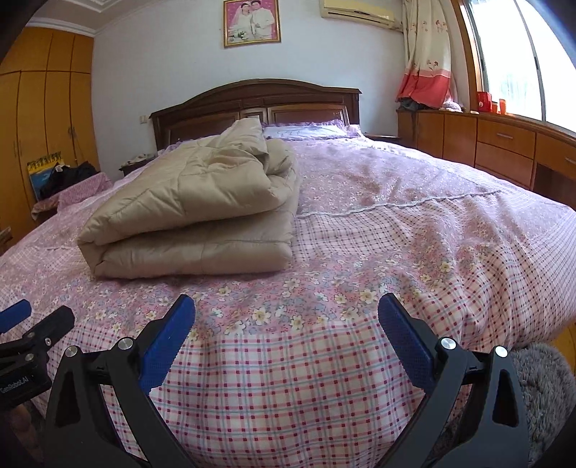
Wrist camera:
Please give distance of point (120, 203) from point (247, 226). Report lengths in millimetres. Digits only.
118

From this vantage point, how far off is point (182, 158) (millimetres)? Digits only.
221

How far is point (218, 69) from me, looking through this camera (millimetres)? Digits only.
1603

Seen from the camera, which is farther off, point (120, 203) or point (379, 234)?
point (379, 234)

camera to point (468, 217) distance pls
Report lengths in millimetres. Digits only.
211

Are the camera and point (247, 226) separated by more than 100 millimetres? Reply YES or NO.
YES.

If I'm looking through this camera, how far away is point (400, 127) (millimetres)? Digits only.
1942

